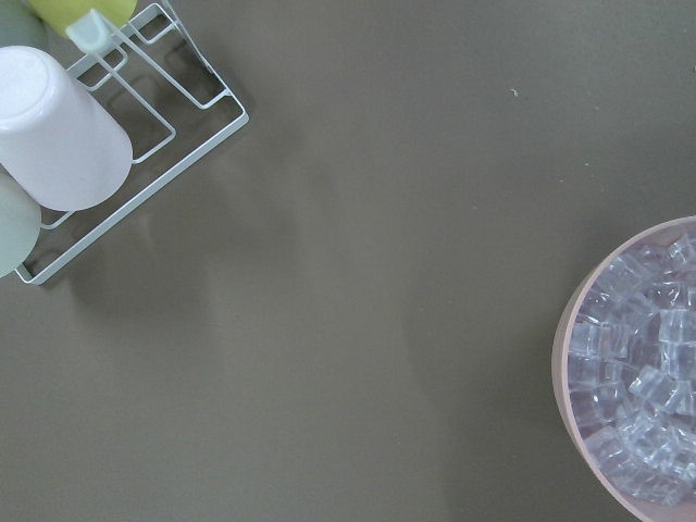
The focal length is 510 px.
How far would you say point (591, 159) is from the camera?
1.367 ft

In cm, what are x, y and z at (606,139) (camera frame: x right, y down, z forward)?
(21.3, -10.3, 41.8)

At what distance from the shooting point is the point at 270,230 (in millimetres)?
418

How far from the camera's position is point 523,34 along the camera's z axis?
0.43 metres

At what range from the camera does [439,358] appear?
399 millimetres

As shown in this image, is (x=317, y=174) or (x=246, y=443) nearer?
(x=246, y=443)

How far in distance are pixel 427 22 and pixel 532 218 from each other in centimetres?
19.1

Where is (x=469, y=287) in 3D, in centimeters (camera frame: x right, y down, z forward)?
(9.7, 1.9, 40.6)

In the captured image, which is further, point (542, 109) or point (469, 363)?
point (542, 109)

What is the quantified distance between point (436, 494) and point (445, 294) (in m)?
0.15

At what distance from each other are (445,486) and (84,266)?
0.34 m

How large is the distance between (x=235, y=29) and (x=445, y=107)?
0.20m

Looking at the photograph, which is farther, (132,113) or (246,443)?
(132,113)

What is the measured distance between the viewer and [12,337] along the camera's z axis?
0.41 m

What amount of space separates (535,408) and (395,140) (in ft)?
0.79

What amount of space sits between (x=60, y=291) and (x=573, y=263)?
0.42 metres

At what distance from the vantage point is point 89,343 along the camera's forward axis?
1.343 feet

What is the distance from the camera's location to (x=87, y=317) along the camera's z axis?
413 millimetres

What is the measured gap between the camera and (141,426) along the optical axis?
0.40 m

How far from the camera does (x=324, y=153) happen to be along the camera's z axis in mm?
425

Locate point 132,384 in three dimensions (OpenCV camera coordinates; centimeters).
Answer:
(-17.3, 9.6, 40.4)
